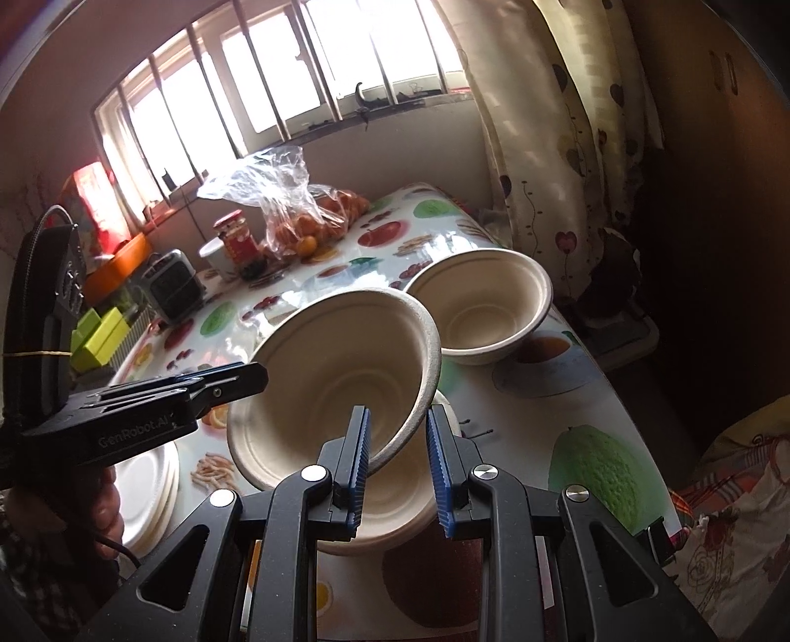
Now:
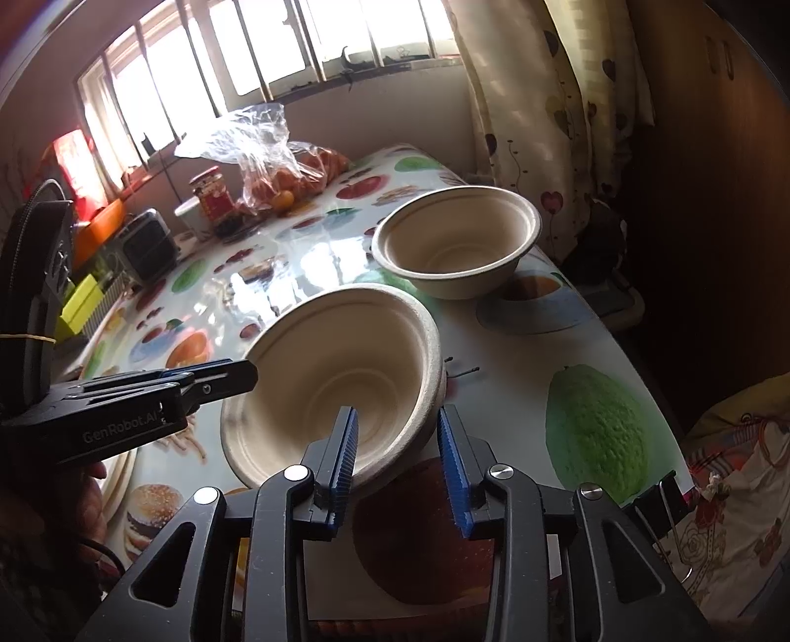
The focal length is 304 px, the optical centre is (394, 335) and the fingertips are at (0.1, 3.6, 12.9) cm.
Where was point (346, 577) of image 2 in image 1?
[375, 605]
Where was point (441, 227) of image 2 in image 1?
[461, 288]
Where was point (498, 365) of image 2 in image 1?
[510, 427]
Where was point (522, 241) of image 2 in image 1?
[536, 310]
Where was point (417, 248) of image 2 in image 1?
[440, 308]
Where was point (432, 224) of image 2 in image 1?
[454, 285]
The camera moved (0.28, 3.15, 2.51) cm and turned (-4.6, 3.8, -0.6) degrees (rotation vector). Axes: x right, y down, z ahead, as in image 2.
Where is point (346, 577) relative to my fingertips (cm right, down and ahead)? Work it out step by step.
Same point in image 1: (375, 605)
Lens distortion: too large to triangulate
Depth ≈ 12.0 cm
Right of the camera ≈ -2.5 cm
Down from the camera ≈ 12.6 cm
Offset = (right, down, depth) - fingertips = (-2.5, 12.6, 12.0) - (0.1, 3.6, 12.9) = (-2.6, 9.0, -0.9) cm
Between the fingers? no
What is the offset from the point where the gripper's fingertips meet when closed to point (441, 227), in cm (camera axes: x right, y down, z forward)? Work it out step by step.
Same point in image 1: (461, 288)
Lens distortion: too large to triangulate
Depth ≈ 26.5 cm
Right of the camera ≈ 4.3 cm
Down from the camera ≈ -9.9 cm
Offset = (right, down, depth) - fingertips = (4.3, -9.9, 26.5) - (0.1, 3.6, 12.9) = (4.2, -13.5, 13.6) cm
Between the fingers? no
